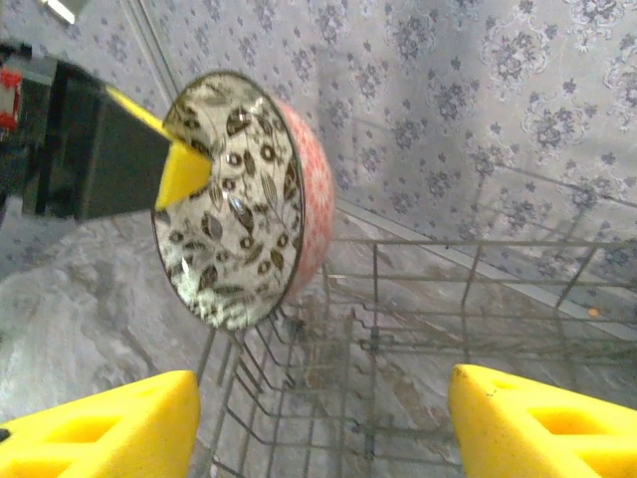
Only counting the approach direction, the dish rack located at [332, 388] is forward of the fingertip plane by 28.8 centimetres.
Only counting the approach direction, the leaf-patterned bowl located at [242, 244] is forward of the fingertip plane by 13.1 centimetres.
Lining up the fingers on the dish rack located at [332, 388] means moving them 1.6 centimetres to the right and 30.2 centimetres down.
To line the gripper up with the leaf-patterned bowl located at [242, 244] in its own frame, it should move 4.5 centimetres to the left and 2.6 centimetres down.
